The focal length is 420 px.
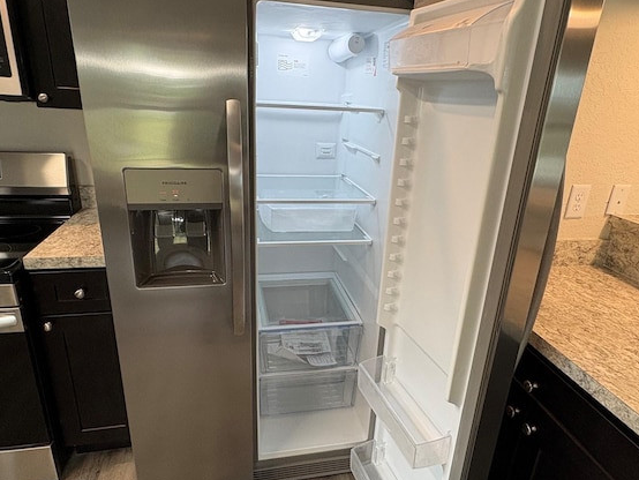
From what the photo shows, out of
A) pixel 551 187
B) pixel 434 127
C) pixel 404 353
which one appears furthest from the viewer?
pixel 404 353

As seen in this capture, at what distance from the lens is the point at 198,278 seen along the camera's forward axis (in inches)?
52.7

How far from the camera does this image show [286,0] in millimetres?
1143

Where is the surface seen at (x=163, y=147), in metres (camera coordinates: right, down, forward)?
(-0.42, -0.25, 1.16)

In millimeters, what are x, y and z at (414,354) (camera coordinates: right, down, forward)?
(301, 363, 1333)

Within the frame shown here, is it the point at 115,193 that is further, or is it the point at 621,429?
the point at 115,193

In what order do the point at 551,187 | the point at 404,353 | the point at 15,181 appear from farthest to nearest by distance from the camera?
the point at 15,181
the point at 404,353
the point at 551,187

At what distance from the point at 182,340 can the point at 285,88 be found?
1.10 m

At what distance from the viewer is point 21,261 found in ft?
4.68

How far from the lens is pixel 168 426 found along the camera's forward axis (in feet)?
4.80

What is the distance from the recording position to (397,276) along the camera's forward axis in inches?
55.1

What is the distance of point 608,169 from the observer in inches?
55.9

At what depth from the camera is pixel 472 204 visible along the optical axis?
3.26 feet

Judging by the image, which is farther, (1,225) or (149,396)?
(1,225)

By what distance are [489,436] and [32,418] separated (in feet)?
5.23

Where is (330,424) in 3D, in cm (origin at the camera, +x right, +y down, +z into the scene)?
(5, 83, 190)

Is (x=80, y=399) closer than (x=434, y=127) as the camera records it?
No

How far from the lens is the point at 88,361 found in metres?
1.60

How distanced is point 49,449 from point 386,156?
170cm

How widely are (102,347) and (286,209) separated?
0.88 m

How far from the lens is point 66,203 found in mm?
1851

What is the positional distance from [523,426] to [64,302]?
151 cm

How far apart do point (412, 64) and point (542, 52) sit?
0.34 m
